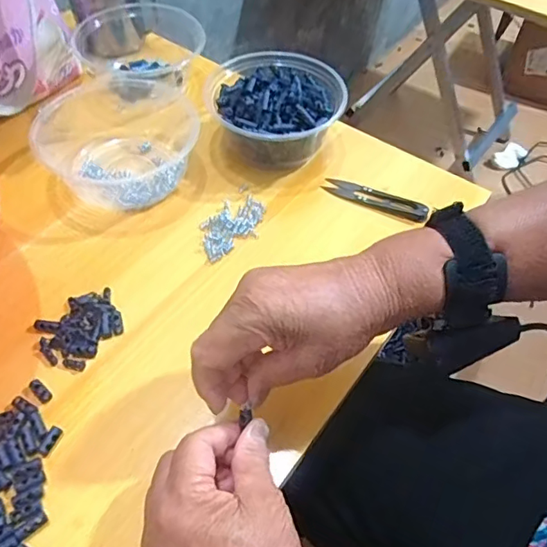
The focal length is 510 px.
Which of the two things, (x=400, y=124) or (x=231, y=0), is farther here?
(x=400, y=124)

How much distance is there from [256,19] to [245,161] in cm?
59.2

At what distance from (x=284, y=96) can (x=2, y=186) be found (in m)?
0.273

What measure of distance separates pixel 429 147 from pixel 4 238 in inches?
41.78

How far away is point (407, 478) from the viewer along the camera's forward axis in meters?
0.352

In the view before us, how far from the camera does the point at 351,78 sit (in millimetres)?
1408

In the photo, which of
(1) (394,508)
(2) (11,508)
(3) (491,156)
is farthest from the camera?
(3) (491,156)

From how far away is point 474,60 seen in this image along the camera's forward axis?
141.6 cm

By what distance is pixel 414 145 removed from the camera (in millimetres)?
1290

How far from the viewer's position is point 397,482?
355mm

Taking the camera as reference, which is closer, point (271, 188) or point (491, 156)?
point (271, 188)

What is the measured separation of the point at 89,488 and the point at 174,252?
19.9 centimetres

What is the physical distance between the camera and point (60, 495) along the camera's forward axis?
0.327m

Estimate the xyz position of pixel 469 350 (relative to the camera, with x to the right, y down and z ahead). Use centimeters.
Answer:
(12.6, 4.9, 32.2)

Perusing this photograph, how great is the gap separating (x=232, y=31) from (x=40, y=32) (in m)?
0.489

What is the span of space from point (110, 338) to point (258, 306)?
170 mm

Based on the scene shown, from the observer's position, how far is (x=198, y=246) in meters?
0.452

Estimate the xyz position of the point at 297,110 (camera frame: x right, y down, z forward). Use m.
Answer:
(0.023, -0.148, 0.469)

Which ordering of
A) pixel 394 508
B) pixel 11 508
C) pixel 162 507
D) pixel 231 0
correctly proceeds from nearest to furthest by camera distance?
pixel 162 507
pixel 11 508
pixel 394 508
pixel 231 0

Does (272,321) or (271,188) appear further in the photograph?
(271,188)

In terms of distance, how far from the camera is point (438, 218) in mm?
308

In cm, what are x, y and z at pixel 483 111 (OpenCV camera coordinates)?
(55.4, -42.6, 134.0)

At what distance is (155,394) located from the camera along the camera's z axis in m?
0.373
